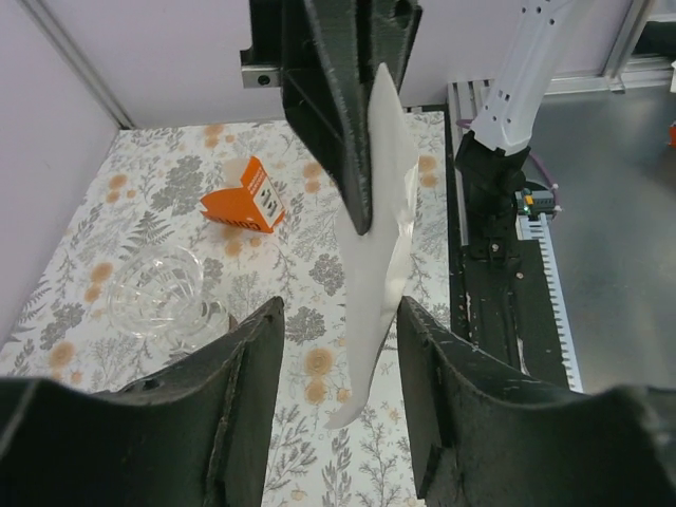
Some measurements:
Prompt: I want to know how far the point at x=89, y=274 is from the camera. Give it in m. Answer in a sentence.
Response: I'd estimate 0.717 metres.

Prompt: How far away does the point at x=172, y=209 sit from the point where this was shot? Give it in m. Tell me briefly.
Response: Estimated at 0.766 metres.

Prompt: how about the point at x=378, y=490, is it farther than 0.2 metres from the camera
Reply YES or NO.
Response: YES

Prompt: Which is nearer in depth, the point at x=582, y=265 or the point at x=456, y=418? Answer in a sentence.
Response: The point at x=456, y=418 is nearer the lens.

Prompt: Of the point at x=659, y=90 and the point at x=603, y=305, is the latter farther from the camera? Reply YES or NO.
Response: NO

